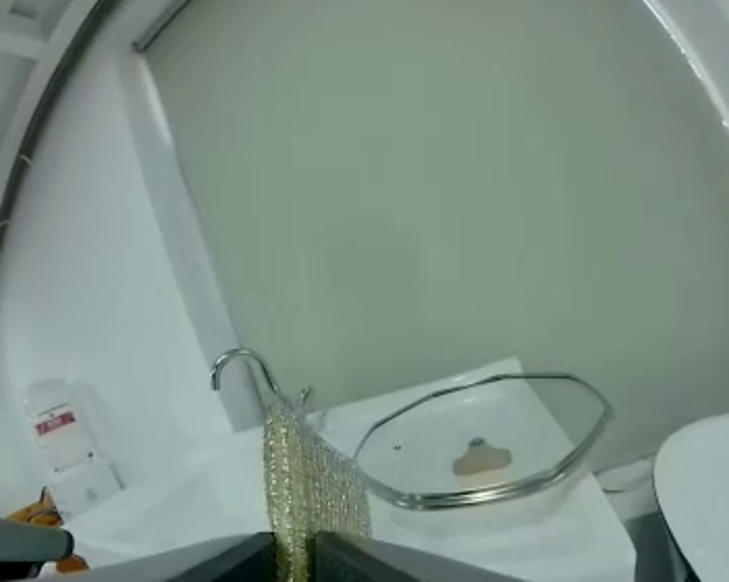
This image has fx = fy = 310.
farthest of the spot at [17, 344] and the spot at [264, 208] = The spot at [17, 344]
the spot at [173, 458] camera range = 91 centimetres
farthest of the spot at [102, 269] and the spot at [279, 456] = The spot at [102, 269]
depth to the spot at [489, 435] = 40 centimetres
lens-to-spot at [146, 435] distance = 96 centimetres
